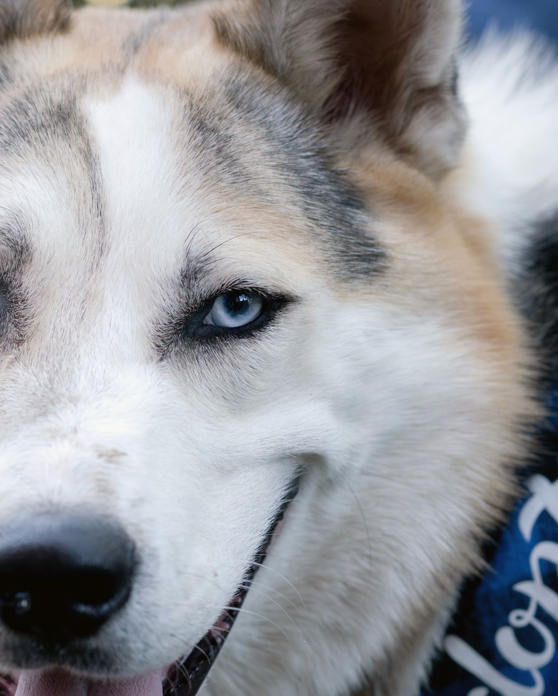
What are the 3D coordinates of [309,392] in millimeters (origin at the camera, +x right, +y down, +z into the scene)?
(39, 58, 1418)

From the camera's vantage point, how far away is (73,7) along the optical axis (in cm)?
187

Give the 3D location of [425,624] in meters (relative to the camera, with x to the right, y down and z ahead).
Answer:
(0.21, 0.39, 1.53)

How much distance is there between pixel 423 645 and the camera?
153cm

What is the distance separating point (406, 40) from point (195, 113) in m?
0.33

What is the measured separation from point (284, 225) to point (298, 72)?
291 mm

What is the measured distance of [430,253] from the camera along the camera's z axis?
1.56m

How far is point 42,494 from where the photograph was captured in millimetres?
1166

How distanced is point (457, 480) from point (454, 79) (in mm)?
579

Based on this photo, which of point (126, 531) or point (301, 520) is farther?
point (301, 520)

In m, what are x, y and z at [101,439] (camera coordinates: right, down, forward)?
(-0.20, 0.10, 1.23)

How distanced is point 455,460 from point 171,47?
744mm

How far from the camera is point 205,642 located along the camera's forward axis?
1392 millimetres

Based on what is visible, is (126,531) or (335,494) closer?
(126,531)

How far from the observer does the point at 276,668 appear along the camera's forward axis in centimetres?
153

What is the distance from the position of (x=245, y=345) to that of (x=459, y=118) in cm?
50

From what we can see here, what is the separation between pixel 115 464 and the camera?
1.21m

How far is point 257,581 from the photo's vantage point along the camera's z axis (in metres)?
1.44

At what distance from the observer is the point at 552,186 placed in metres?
1.73

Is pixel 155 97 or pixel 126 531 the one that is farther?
pixel 155 97

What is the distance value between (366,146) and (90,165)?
1.42 ft
